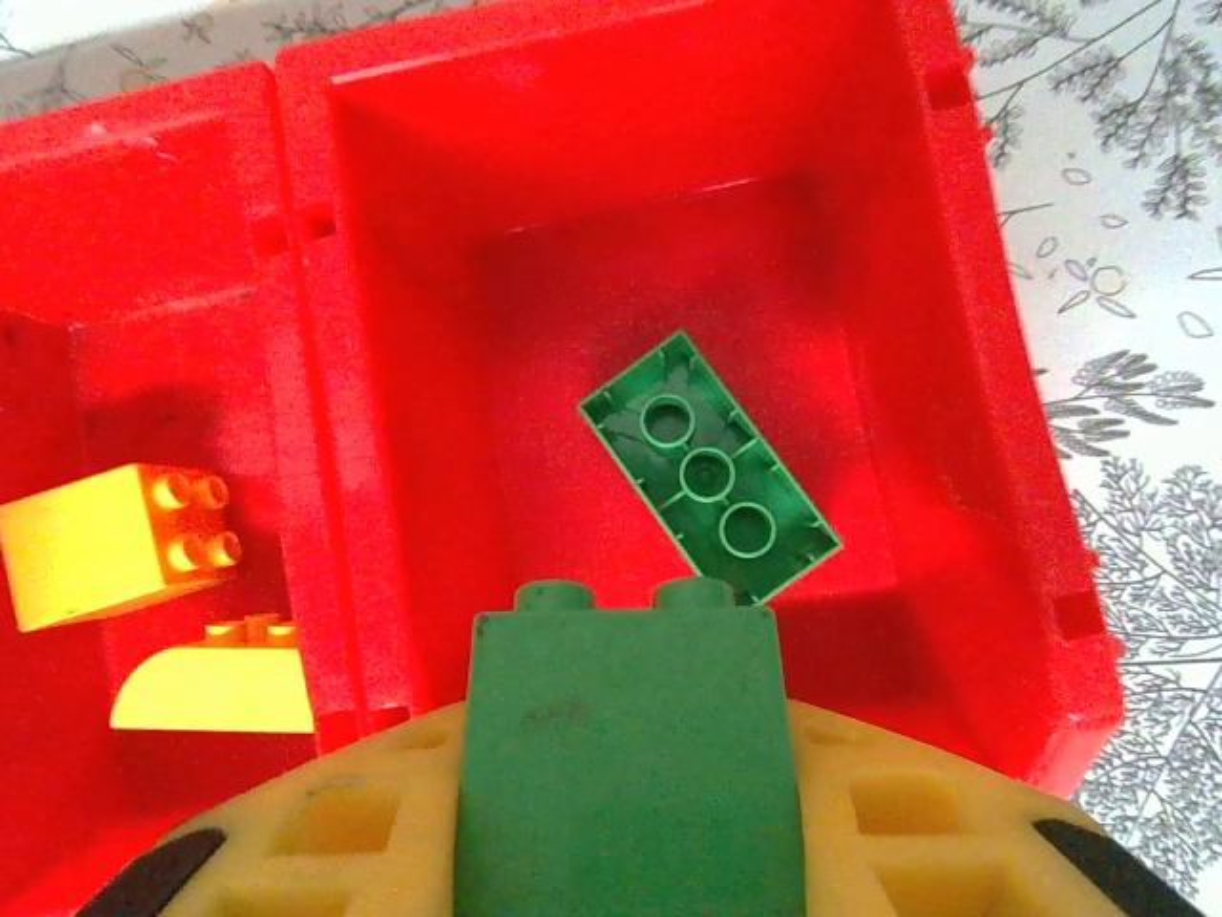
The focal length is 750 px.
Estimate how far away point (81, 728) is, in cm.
19.6
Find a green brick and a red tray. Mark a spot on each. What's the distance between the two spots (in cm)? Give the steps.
Green brick: at (631, 782), depth ≈ 6.2 cm
Red tray: at (541, 186), depth ≈ 18.4 cm
Offset in the image plane ≈ 9.6 cm
Depth offset = 18.4 - 6.2 = 12.2 cm
Total distance = sqrt(offset in the image plane^2 + depth offset^2) = sqrt(9.6^2 + 12.2^2) = 15.5 cm
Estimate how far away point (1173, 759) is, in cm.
18.4
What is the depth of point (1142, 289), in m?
0.193
